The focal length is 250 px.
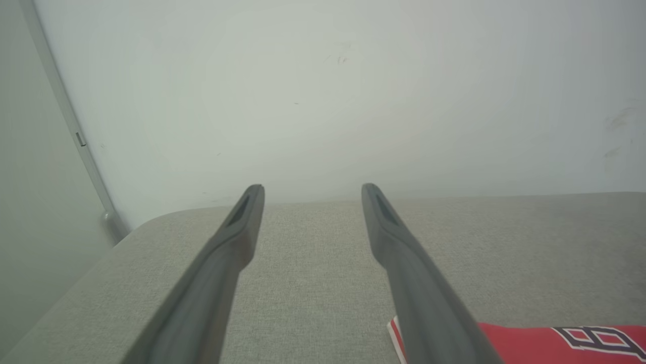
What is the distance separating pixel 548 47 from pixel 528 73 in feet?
0.21

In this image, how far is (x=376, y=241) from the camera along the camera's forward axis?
0.08 m

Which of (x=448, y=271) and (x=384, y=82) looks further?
(x=384, y=82)

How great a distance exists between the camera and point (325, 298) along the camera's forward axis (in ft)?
0.88

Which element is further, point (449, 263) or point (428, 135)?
point (428, 135)

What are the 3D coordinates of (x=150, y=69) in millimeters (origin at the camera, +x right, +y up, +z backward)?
(-393, 237, -549)

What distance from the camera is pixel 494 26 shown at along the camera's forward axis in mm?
521

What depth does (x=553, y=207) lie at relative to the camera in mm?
421

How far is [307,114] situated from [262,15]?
22.3 centimetres

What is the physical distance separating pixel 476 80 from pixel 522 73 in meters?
0.11

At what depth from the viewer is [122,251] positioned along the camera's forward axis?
0.38m

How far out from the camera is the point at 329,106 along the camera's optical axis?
0.59m

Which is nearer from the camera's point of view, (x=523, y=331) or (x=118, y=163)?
(x=523, y=331)

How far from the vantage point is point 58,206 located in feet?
1.80

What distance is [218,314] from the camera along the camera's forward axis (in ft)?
0.20

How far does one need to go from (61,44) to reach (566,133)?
4.062ft

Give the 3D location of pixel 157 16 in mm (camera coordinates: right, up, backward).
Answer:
(-351, 332, -506)
